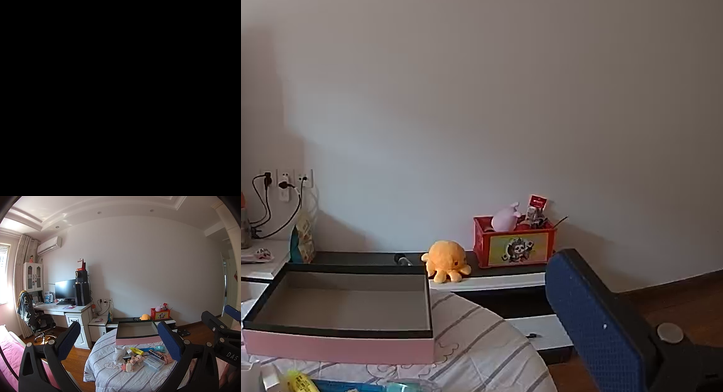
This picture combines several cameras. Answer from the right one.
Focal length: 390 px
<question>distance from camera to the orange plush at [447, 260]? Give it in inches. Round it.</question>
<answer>59 in.</answer>
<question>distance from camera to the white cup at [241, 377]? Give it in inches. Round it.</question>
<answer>15 in.</answer>
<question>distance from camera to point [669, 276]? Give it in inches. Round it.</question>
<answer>84 in.</answer>
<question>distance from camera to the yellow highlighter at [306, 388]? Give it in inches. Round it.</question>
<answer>16 in.</answer>
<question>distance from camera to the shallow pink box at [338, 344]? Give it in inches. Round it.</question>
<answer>20 in.</answer>
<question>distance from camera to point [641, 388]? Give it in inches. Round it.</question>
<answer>3 in.</answer>
